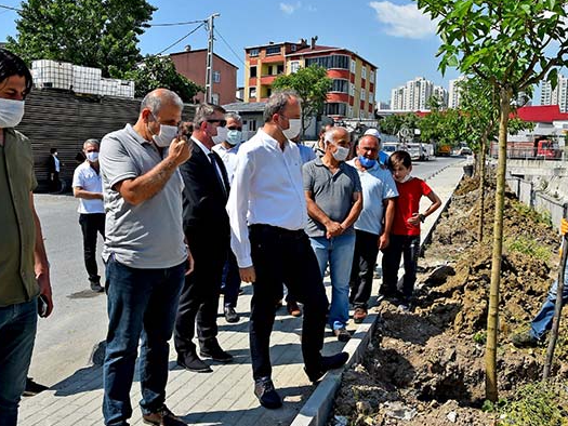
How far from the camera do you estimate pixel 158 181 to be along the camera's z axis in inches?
130

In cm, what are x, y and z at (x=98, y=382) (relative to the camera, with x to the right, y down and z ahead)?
(-142, 131, 478)

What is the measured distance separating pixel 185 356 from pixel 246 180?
1.73 meters

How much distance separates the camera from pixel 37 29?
3980 cm

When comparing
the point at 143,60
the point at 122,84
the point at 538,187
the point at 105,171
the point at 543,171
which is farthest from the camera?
the point at 143,60

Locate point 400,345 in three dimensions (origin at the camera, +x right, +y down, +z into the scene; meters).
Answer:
(1.03, 1.16, 5.20)

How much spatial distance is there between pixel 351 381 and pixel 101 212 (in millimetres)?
4492

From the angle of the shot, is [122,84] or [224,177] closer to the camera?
[224,177]

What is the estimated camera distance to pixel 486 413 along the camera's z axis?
3774 millimetres

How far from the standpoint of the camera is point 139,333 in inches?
137

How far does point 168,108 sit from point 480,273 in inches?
191

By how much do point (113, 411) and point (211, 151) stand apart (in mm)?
2359

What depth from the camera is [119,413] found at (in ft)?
11.5

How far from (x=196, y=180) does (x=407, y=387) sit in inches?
91.0

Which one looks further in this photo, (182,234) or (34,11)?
(34,11)

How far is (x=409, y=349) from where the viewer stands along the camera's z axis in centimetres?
506

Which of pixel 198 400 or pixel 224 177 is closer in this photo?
pixel 198 400

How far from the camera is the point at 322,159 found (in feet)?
18.7

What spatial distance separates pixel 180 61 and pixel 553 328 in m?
64.7

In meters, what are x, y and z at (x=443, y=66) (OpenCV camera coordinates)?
(1.01, -0.93, 3.77)

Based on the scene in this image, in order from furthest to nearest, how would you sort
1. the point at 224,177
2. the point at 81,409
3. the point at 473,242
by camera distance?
the point at 473,242 → the point at 224,177 → the point at 81,409

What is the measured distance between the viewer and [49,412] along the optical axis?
165 inches

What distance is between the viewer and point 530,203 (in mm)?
16795
